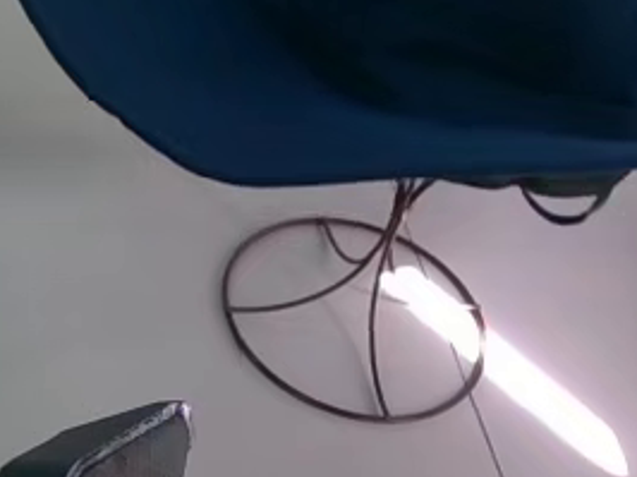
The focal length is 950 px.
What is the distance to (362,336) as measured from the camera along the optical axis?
52.8 cm

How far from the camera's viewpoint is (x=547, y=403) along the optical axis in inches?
20.80

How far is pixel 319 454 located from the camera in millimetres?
458

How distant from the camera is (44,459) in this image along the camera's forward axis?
82 millimetres

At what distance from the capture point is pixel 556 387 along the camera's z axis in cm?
54.2

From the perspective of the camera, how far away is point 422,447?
0.48 meters

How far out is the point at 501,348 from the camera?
21.83 inches

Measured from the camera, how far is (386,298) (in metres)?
0.56

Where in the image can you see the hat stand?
[389, 240]
